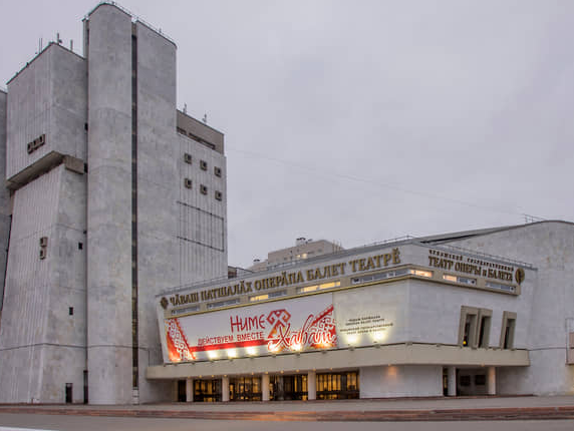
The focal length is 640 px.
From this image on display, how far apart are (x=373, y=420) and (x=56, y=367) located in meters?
44.8

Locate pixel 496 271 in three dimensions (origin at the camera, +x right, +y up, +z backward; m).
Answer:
(16.73, -4.47, -51.73)

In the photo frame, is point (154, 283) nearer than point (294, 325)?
No

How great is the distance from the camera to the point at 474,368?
54713 millimetres

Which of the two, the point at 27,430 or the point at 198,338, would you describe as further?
the point at 198,338

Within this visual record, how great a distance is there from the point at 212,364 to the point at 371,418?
3510 centimetres

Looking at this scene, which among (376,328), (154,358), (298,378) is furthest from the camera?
(154,358)

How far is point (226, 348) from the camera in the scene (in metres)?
57.1

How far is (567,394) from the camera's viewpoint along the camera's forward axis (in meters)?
51.9

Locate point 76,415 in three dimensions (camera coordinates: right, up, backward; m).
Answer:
(-12.51, -11.92, -38.04)

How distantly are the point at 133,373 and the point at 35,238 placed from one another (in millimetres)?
17075

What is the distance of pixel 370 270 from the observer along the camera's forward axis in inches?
1830

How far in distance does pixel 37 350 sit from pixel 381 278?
35.1 meters

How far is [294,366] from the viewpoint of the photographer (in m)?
50.0

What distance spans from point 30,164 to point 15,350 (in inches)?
748

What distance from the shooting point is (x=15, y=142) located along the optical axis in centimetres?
6975

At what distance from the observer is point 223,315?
57.2 metres

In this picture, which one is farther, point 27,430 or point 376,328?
point 376,328

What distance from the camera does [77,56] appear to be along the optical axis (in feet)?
225

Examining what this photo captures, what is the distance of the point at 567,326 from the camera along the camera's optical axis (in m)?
54.3

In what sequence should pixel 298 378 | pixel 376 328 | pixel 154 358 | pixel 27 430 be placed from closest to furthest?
pixel 27 430
pixel 376 328
pixel 298 378
pixel 154 358

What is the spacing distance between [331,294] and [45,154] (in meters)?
34.1

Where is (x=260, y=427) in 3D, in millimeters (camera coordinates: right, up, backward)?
(-940, -7503, -22673)
